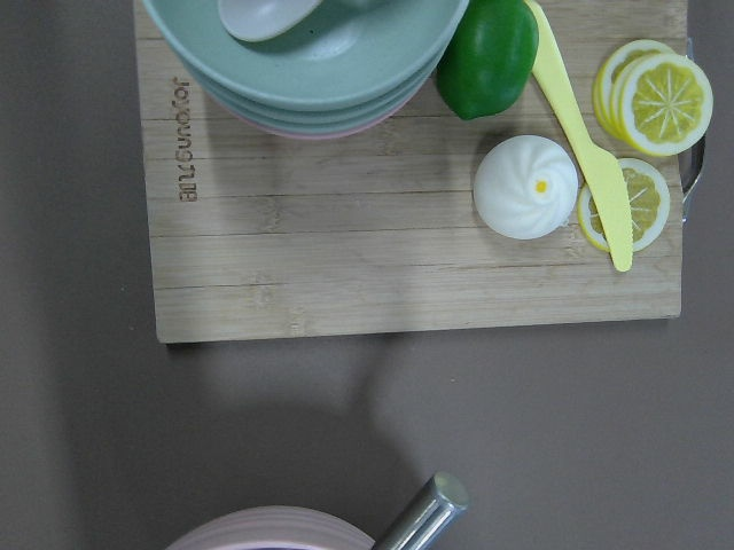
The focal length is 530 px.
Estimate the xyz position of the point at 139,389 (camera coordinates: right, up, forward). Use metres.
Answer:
(-0.145, -0.074, 0.336)

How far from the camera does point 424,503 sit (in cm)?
22.4

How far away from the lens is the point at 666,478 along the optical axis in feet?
1.212

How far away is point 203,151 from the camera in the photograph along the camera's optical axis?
0.307 metres

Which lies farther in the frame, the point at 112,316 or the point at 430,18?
the point at 112,316

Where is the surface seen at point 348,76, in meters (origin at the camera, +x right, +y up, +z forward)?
(-0.009, 0.090, 0.243)

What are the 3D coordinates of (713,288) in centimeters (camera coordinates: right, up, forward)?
(23.3, -1.0, 35.7)

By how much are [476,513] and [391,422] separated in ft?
0.291

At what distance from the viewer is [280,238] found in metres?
0.316

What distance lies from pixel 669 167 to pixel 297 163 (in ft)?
0.757

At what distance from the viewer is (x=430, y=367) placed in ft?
1.143

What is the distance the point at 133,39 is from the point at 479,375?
0.299 m

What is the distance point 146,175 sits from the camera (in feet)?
1.005

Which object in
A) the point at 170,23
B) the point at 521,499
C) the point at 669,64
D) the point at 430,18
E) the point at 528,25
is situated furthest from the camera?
the point at 521,499

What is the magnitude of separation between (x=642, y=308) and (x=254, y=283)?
246 millimetres

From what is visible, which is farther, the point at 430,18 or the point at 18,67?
the point at 18,67

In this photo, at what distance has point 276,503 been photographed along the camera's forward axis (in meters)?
0.351

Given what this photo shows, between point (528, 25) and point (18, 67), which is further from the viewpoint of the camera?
point (18, 67)

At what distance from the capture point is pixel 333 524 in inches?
11.50

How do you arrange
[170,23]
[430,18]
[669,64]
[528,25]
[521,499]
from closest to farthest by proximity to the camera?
[170,23] → [430,18] → [528,25] → [669,64] → [521,499]

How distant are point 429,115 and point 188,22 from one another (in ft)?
0.479

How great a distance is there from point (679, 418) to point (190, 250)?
343 millimetres

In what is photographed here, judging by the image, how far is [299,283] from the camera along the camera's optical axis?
32.0 centimetres
